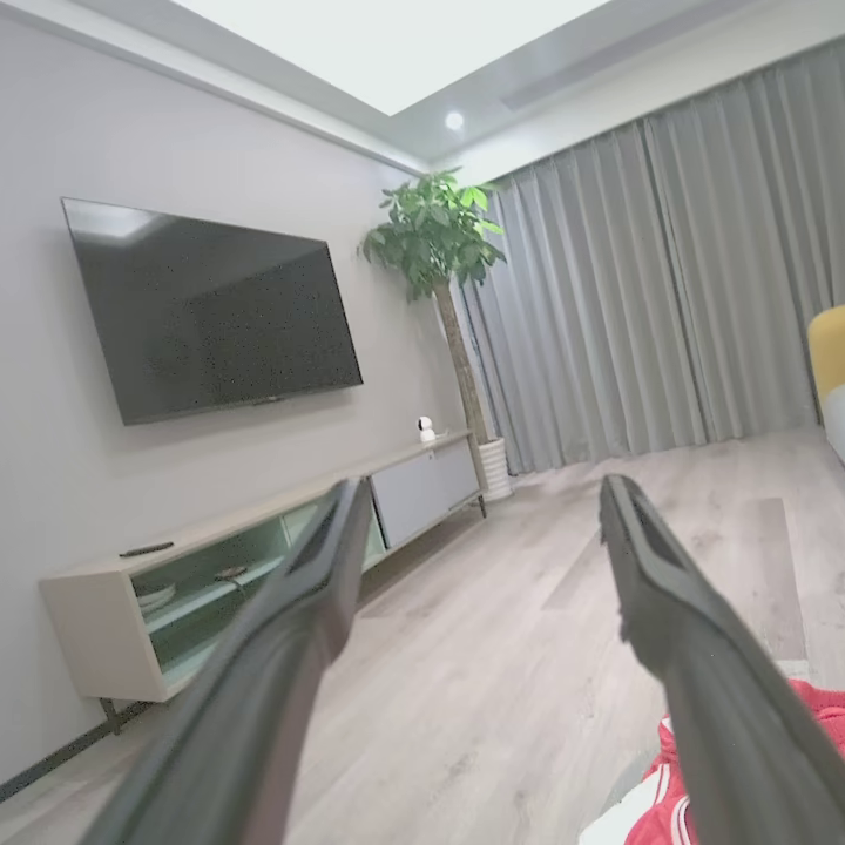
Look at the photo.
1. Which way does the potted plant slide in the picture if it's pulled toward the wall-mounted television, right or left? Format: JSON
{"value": "left"}
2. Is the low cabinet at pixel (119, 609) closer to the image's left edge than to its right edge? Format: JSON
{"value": "yes"}
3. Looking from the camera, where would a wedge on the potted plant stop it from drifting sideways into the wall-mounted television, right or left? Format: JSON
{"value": "left"}
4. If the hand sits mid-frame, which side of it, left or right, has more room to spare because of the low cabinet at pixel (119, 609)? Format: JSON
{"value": "right"}
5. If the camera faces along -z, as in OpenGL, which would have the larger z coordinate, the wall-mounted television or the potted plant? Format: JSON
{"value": "the wall-mounted television"}
